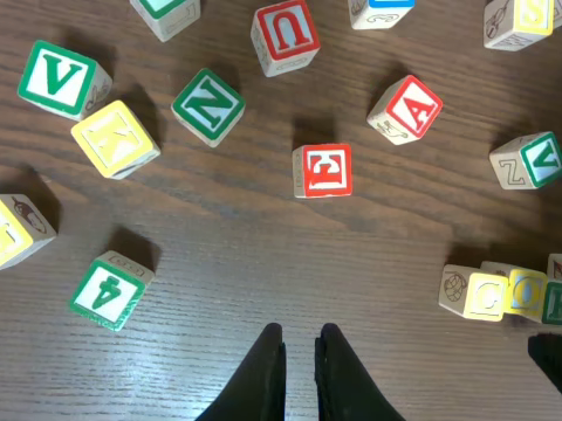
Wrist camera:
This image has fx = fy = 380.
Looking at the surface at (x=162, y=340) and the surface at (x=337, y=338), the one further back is the surface at (x=162, y=340).
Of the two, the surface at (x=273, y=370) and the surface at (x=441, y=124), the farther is the surface at (x=441, y=124).
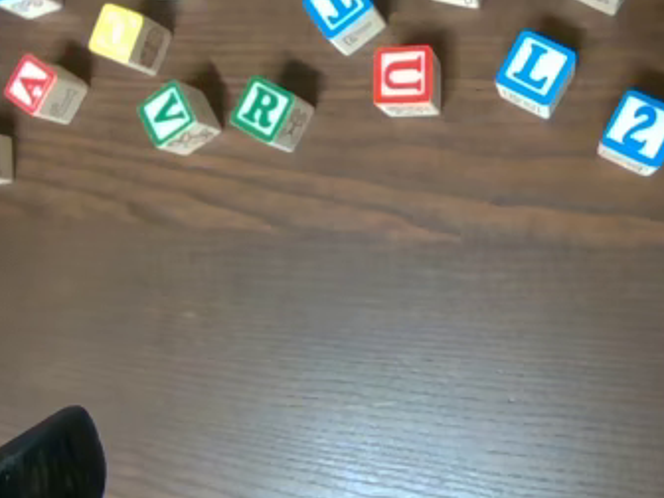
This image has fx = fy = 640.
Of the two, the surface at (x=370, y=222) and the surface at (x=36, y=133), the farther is the surface at (x=36, y=133).
